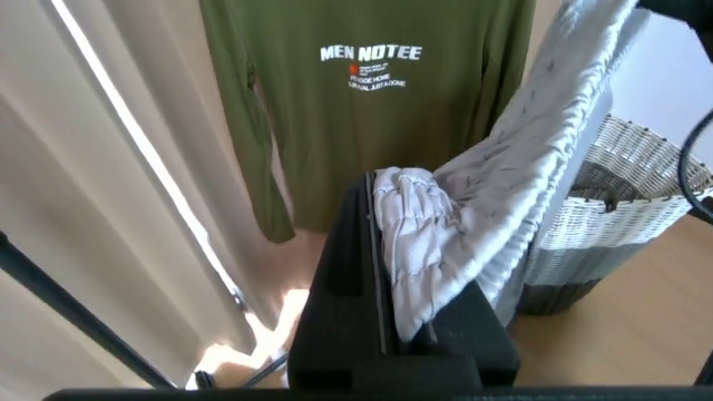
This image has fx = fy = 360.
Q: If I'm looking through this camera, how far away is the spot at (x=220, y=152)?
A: about 0.715 m
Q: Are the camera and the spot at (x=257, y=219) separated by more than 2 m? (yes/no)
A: no
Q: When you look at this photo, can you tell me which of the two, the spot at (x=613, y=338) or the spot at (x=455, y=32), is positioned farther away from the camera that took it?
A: the spot at (x=613, y=338)
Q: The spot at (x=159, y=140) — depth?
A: about 0.598 m
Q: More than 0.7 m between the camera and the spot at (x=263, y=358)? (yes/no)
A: yes
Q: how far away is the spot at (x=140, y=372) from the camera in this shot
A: about 0.606 m
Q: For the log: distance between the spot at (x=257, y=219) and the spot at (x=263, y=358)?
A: about 0.465 m
